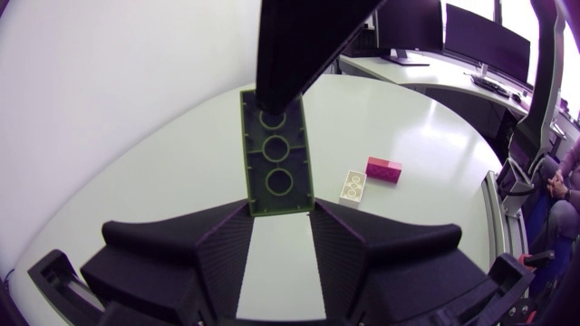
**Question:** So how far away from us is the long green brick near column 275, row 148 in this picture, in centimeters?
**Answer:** 10.0

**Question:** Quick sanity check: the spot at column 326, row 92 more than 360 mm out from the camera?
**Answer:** yep

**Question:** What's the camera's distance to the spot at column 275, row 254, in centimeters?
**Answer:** 24.6

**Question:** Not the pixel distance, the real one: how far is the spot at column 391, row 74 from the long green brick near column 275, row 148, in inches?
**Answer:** 39.4

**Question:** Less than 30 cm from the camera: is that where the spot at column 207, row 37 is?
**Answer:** nope

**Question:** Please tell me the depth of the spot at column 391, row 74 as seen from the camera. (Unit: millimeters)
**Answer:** 861

